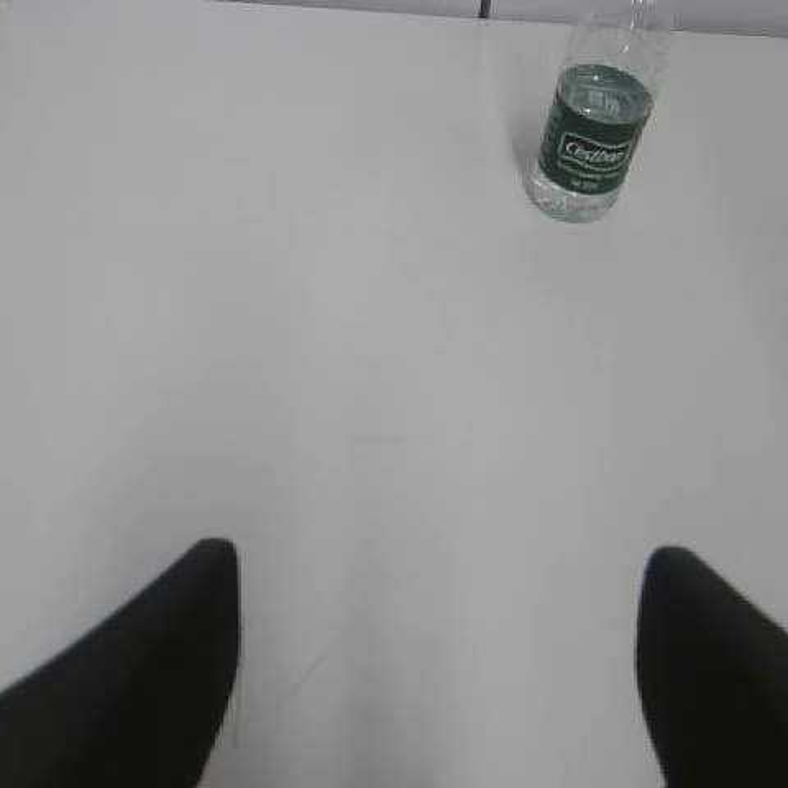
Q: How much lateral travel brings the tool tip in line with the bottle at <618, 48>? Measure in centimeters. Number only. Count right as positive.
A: 9.6
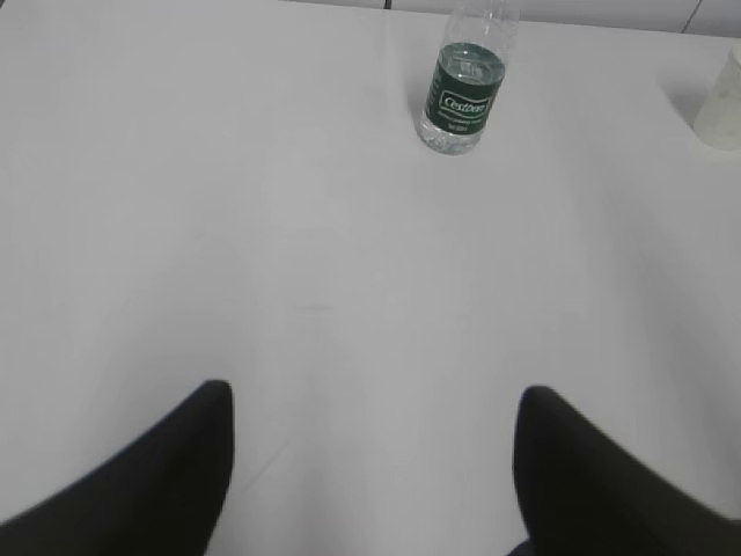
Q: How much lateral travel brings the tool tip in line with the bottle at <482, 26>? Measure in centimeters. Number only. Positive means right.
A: 8.2
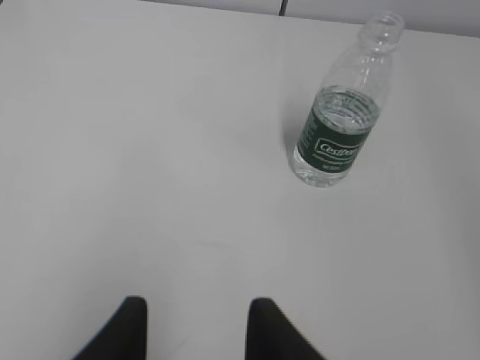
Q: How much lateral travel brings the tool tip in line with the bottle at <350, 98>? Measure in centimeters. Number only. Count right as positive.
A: 13.1
